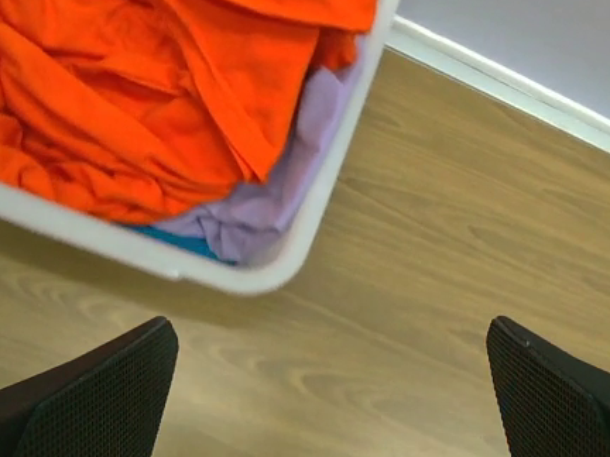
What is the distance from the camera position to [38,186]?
324 mm

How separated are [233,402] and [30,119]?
8.87 inches

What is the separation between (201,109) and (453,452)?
308mm

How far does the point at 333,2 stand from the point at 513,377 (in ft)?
0.792

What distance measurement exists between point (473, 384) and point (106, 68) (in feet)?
1.141

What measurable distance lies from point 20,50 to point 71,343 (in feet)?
0.617

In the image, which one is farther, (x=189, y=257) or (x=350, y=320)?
(x=350, y=320)

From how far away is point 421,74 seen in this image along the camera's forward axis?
1.697 feet

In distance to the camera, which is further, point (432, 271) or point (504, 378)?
point (432, 271)

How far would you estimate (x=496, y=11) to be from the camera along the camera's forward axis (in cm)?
48.3

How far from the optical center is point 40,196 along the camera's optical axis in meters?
0.321

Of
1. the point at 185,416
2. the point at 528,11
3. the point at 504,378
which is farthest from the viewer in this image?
the point at 528,11

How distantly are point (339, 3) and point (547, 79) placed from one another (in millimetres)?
306

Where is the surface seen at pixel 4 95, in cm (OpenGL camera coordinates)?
(-18.2, 8.1, -35.6)

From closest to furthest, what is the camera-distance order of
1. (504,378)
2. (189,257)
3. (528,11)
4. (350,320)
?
(504,378), (189,257), (350,320), (528,11)

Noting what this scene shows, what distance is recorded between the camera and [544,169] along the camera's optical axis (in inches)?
20.11

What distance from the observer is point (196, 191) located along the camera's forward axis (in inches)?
14.40

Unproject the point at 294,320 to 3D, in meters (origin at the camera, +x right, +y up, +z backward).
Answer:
(-0.008, -0.070, -0.418)

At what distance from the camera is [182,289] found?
41.0 cm

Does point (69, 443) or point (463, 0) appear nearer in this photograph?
point (69, 443)

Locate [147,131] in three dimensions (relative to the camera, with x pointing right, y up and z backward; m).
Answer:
(-0.095, 0.059, -0.350)

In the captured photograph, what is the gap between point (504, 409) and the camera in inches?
5.09

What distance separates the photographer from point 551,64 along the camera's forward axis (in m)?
0.507
